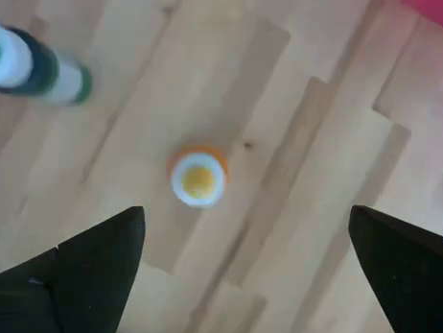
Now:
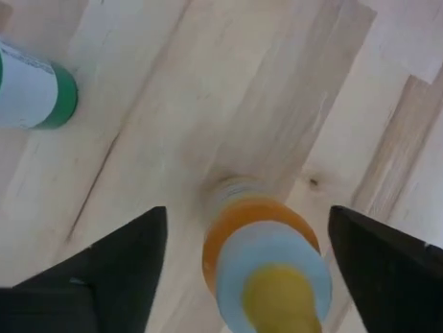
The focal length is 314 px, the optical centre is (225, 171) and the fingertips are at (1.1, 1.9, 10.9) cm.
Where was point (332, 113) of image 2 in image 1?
[260, 101]
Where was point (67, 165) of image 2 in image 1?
[84, 129]
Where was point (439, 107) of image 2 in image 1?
[332, 98]
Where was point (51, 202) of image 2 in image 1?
[73, 154]
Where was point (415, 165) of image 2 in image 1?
[315, 137]
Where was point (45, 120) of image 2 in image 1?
[74, 100]
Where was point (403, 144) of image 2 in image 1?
[307, 122]
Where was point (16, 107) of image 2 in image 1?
[60, 91]
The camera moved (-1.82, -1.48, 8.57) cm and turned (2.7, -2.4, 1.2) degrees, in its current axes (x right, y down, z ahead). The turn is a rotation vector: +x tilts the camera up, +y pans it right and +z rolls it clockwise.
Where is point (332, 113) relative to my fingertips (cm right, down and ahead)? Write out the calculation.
Match in image 1: (260, 101)
Lens distortion: small
Corrected for the turn = (260, 101) rotated by (-2.7, 2.4, -1.2) degrees = (272, 115)
Parallax in x = 272 − 332 = -60 px
Pixels from centre = 272 − 225 = 47 px
Depth = (focal length × move right − pixels from centre × move ahead) / parallax = (314 × (-1.82) − 47 × 8.57) / (-60) = (-571.48 − 402.79) / (-60) = -974.27 / (-60) = 16.2 cm
Right of the camera = (x − centre x) × depth / focal length = (332 − 225) × 16.2 / 314 = 5.5 cm
Down from the camera = (y − centre y) × depth / focal length = (113 − 171) × 16.2 / 314 = -3.0 cm
Offset = (right, down, depth) − fingertips = (5.5, -3.0, 16.2) − (1.1, 1.9, 10.9) = (4.4, -4.9, 5.3) cm
Is that point where the fingertips would close? no
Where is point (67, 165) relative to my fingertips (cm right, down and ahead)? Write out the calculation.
Match in image 1: (84, 129)
Lens distortion: small
Corrected for the turn = (84, 129) rotated by (-2.7, 2.4, -1.2) degrees = (99, 147)
Parallax in x = 99 − 67 = 32 px
Pixels from centre = 99 − 225 = -126 px
Depth = (focal length × move right − pixels from centre × move ahead) / parallax = (314 × (-1.82) − (-126) × 8.57) / 32 = (-571.48 − (-1079.82)) / 32 = 508.34 / 32 = 15.9 cm
Right of the camera = (x − centre x) × depth / focal length = (67 − 225) × 15.9 / 314 = -8.0 cm
Down from the camera = (y − centre y) × depth / focal length = (165 − 171) × 15.9 / 314 = -0.3 cm
Offset = (right, down, depth) − fingertips = (-8.0, -0.3, 15.9) − (1.1, 1.9, 10.9) = (-9.1, -2.2, 5.0) cm
Is that point where the fingertips would close? no
